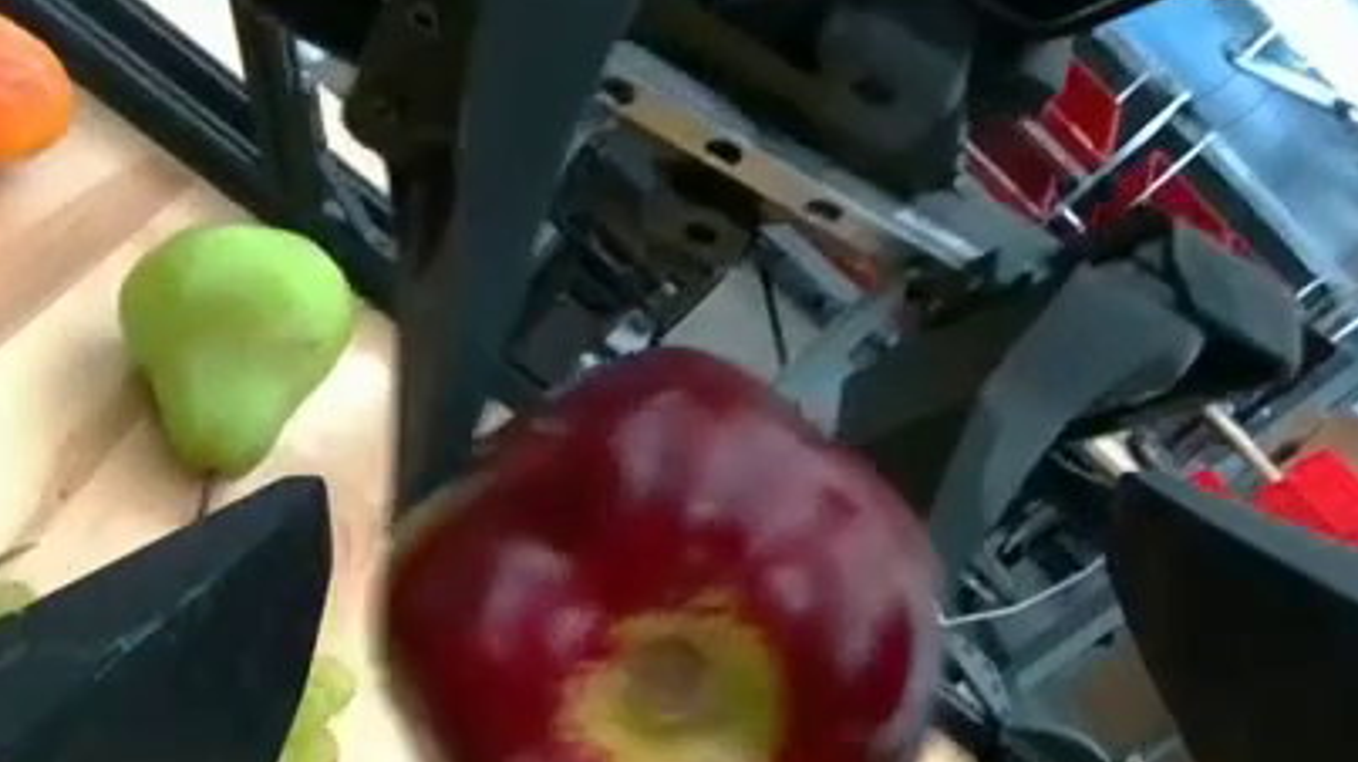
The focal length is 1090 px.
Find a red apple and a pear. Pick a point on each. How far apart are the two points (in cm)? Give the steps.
Red apple: pixel (662, 649), depth ≈ 9.9 cm
Pear: pixel (237, 295), depth ≈ 35.2 cm
Offset in the image plane ≈ 13.2 cm
Depth offset = 35.2 - 9.9 = 25.3 cm
Straight-line distance = √(offset in the image plane² + depth offset²) = √(13.2² + 25.3²) = 28.5 cm
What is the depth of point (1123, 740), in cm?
327.0
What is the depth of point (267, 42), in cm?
47.4
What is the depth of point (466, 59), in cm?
14.9
